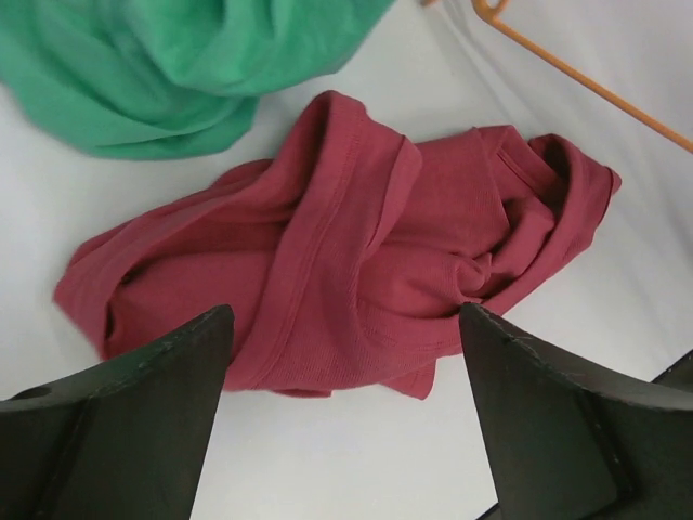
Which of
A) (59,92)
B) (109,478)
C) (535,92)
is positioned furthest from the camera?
(535,92)

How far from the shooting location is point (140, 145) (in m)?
0.236

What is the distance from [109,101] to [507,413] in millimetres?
239

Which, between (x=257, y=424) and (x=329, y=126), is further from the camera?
(x=257, y=424)

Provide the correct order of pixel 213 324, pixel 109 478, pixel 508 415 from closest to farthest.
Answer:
pixel 109 478
pixel 508 415
pixel 213 324

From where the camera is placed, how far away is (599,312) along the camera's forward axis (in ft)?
1.074

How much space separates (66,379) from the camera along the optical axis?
0.084 meters

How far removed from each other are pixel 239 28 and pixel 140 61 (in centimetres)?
6.4

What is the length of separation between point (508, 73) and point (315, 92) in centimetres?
15.3

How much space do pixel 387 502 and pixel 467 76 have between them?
300 mm

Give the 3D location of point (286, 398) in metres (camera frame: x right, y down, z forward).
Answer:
(-0.039, 0.082, 0.257)

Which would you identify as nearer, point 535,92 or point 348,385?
point 348,385

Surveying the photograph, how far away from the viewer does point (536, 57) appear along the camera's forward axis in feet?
1.074

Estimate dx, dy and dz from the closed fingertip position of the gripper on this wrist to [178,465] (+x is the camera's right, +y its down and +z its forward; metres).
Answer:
(-0.040, 0.032, -0.047)

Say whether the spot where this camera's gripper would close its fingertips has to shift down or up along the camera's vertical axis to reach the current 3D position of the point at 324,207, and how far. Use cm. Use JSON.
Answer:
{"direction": "up", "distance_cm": 4.7}

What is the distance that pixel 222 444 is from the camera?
0.803ft

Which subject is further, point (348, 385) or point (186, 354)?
point (348, 385)

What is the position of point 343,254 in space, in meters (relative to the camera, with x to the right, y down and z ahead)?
(-0.003, -0.005, 0.215)

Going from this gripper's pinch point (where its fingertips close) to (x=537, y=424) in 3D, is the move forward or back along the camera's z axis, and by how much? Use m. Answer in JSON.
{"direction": "back", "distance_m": 0.060}

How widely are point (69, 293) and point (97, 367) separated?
146 millimetres

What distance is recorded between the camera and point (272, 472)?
0.825 ft

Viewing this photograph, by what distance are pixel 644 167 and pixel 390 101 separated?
0.229 meters

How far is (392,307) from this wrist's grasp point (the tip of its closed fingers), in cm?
8.2

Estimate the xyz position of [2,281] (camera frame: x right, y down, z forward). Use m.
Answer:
(-0.183, 0.009, 0.221)

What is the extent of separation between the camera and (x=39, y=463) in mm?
58

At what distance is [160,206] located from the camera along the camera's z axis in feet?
0.804

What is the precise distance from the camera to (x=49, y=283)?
0.742 ft
